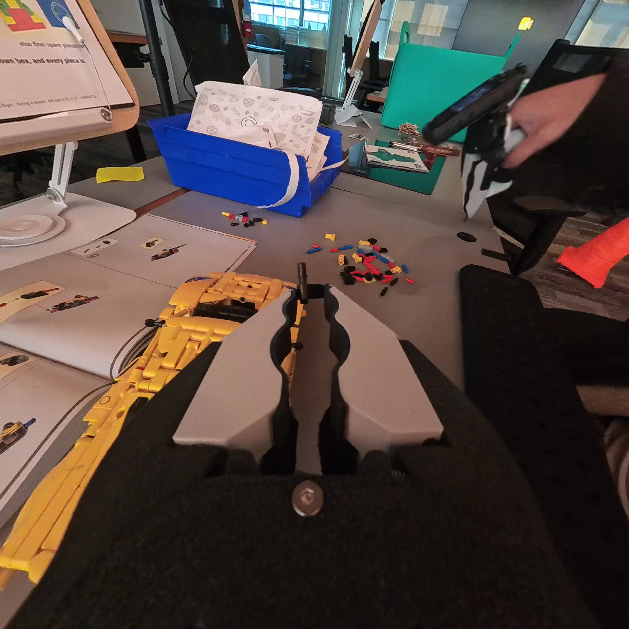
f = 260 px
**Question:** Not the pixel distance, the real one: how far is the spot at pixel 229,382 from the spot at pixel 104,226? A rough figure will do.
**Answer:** Around 44 cm

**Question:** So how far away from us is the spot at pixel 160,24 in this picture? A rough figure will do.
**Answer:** Around 343 cm

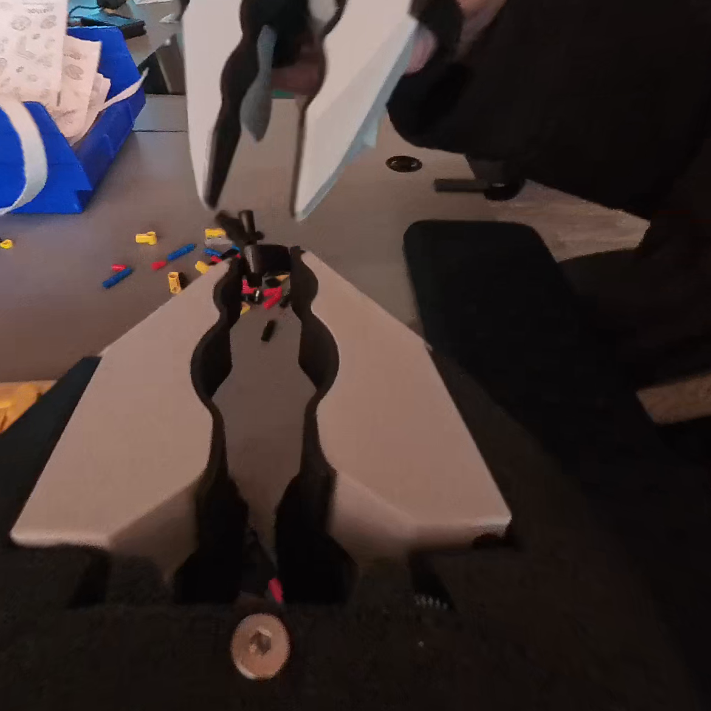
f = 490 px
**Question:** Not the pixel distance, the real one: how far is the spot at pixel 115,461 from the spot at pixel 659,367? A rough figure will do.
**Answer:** Around 31 cm

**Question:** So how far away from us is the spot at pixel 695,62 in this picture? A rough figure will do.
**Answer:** Around 27 cm

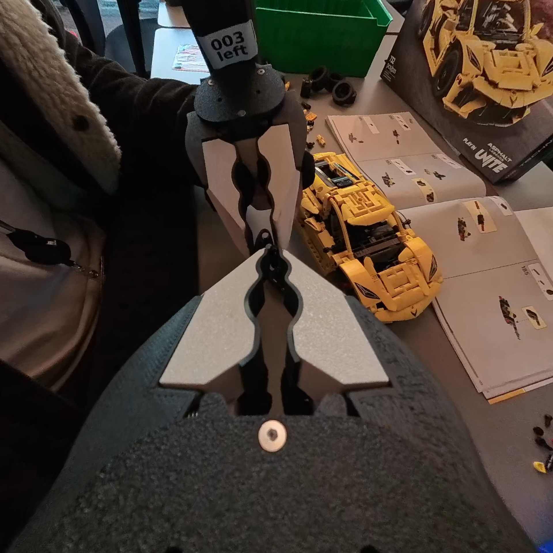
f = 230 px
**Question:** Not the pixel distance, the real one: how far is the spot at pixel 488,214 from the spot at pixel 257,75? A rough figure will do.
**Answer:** Around 38 cm

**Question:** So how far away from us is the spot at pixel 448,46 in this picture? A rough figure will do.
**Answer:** Around 42 cm

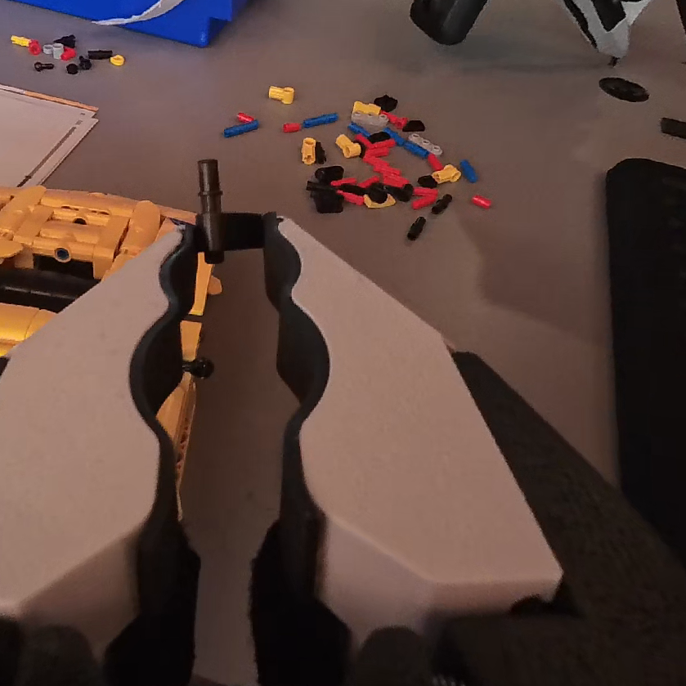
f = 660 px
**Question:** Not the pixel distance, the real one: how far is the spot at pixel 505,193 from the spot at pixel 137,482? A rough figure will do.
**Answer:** Around 36 cm

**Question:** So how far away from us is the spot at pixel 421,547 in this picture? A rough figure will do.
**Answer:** Around 7 cm

